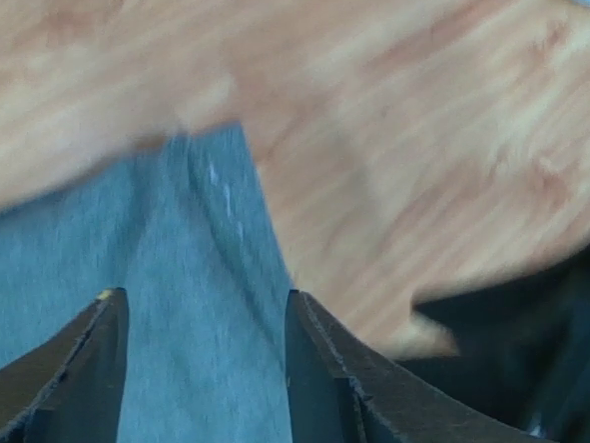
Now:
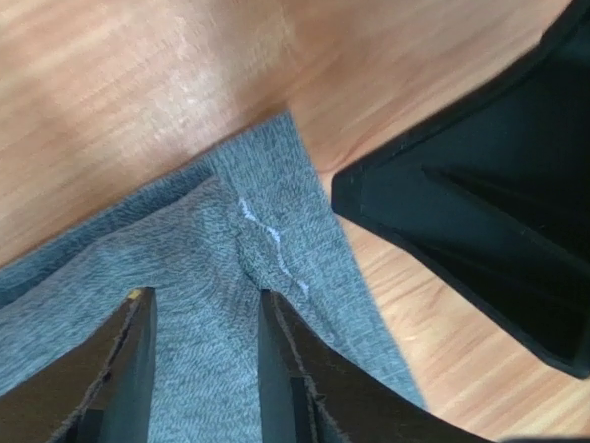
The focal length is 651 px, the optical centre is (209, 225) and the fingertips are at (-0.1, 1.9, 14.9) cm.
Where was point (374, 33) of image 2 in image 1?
[278, 85]
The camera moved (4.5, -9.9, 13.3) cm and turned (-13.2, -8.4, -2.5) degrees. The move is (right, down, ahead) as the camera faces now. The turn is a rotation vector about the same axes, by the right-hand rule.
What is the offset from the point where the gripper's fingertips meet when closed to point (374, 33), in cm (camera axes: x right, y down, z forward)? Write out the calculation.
Match in image 1: (278, 85)
Lens distortion: small
With the camera's turn undone = (278, 85) rotated by (13.2, 8.4, 2.5) degrees = (397, -84)
Shift in y = -84 - 33 = -117 px
Pixels from centre = -84 - 225 = -309 px
Depth = (focal length * move down - pixels from centre * move ahead) / shift = (651 * (-9.9) - (-309) * 13.3) / (-117) = (-6444.9 - (-4109.7)) / (-117) = -2335.2 / (-117) = 20.0 cm
Right of the camera = (x - centre x) * depth / focal length = (374 - 209) * 20.0 / 651 = 5.1 cm
Down from the camera = (y - centre y) * depth / focal length = (33 - 225) * 20.0 / 651 = -5.9 cm
From the fingertips = (right, down, depth) - fingertips = (5.1, -5.9, 20.0) - (-0.1, 1.9, 14.9) = (5.2, -7.8, 5.1) cm
Between the fingers? no
